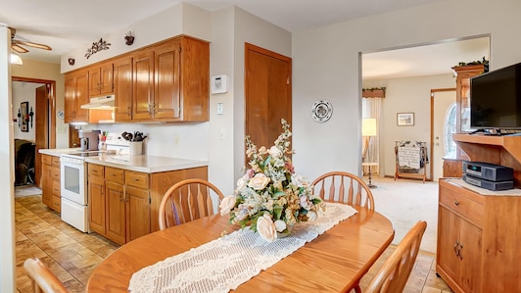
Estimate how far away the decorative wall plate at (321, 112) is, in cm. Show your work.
Opposite edges: (322, 100), (322, 123)
Real size ~ 26.9 cm
Size in pixels = 123 - 100 = 23 px
Focal length ~ 290 px
Depth = focal length * real size / size in pixels = 290 * 26.9 / 23 = 339.2 cm
